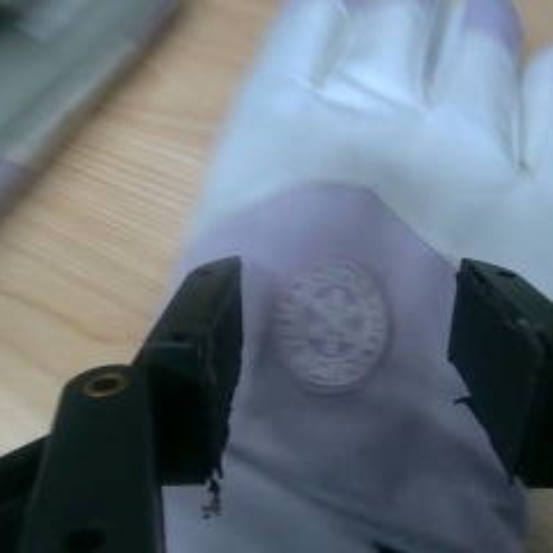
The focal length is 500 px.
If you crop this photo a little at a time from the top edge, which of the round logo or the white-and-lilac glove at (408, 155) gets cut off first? The white-and-lilac glove.
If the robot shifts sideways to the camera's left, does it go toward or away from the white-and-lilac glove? Away from.
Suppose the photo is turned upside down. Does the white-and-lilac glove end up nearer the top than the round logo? No.
